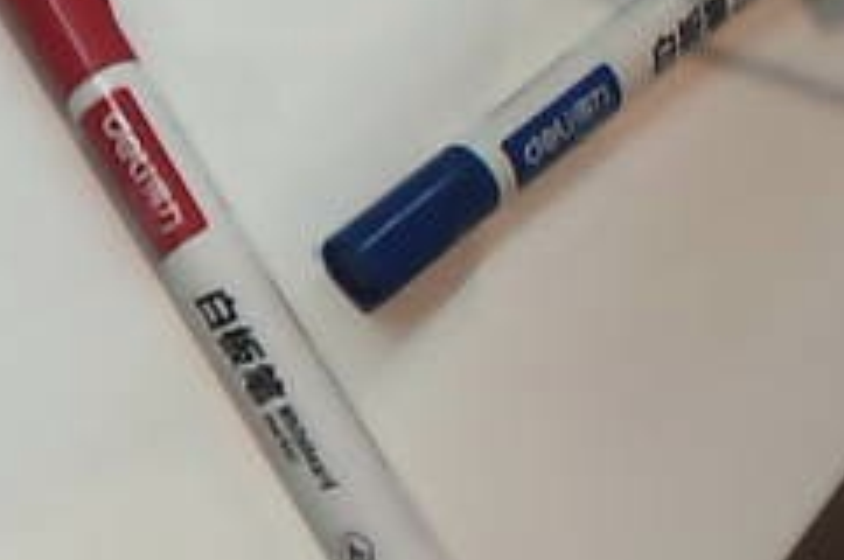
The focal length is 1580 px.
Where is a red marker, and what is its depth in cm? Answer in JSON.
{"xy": [309, 432], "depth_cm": 26.2}
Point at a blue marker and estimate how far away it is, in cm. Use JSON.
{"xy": [674, 12], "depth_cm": 29.7}
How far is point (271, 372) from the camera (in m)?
0.262
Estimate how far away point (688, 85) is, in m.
0.311
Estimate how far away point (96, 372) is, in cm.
26.7
